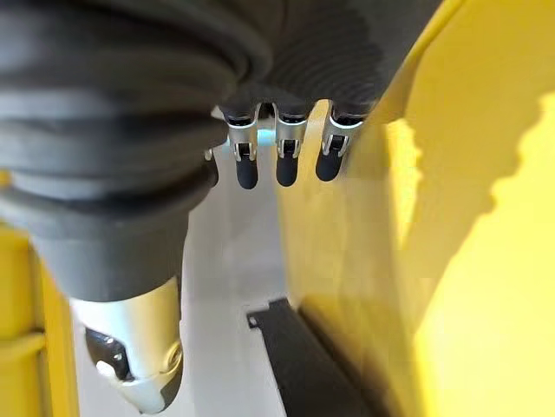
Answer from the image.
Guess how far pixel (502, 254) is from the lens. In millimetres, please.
76 mm
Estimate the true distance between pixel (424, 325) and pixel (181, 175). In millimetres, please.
106 mm
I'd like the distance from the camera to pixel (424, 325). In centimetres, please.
10.7 cm
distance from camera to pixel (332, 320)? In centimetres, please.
16.2 cm
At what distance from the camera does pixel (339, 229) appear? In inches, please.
7.2 in
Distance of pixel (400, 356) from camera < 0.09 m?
no
